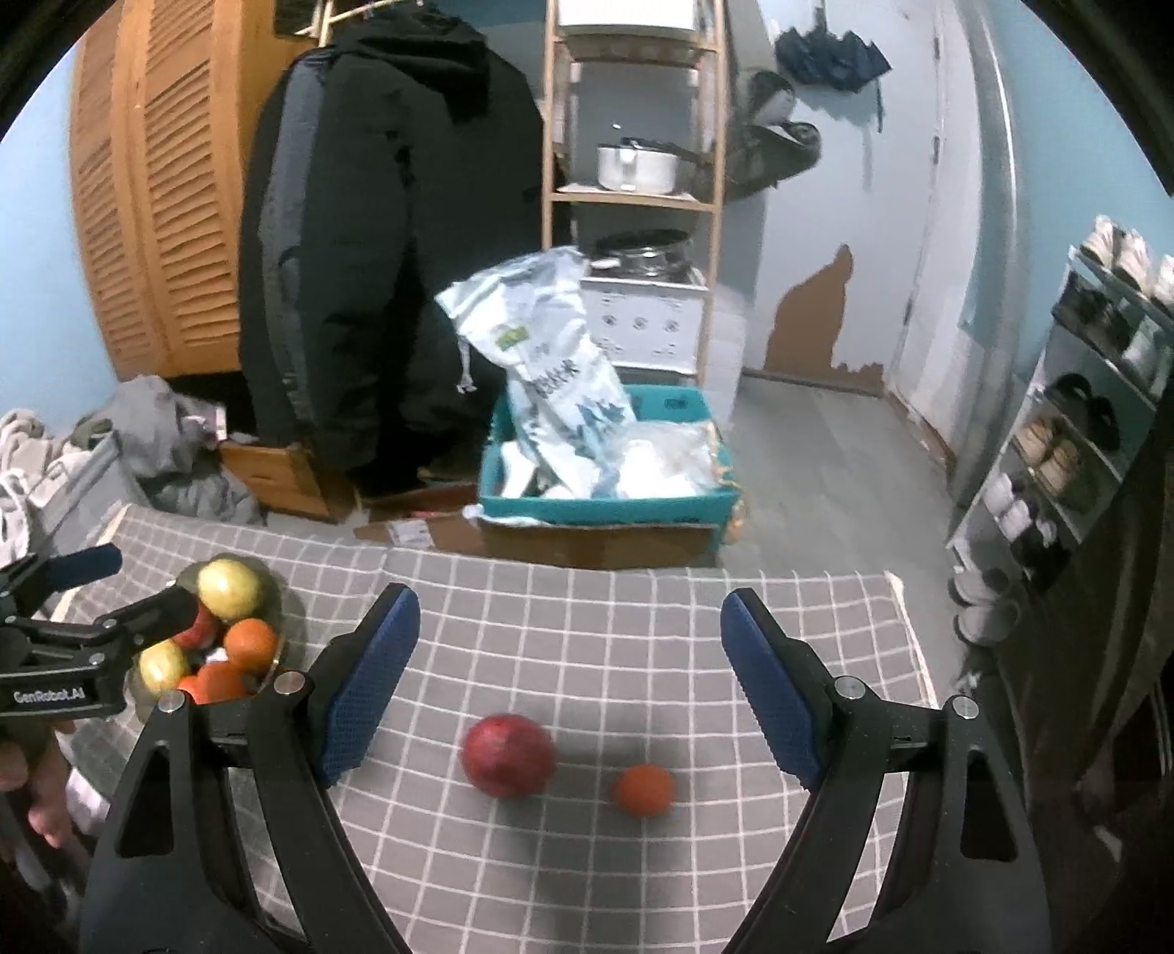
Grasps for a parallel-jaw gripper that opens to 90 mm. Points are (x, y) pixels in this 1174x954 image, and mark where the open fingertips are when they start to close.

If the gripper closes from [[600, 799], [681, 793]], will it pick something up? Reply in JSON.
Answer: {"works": true}

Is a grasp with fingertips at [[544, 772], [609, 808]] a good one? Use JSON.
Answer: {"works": false, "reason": "finger_hits_object"}

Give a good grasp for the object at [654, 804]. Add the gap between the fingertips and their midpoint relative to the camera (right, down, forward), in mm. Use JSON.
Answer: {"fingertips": [[610, 771], [675, 817]], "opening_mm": 68, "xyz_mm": [60, 254, 291]}

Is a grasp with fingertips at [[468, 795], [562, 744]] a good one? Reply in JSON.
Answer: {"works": true}

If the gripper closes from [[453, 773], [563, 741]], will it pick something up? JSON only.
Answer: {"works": true}

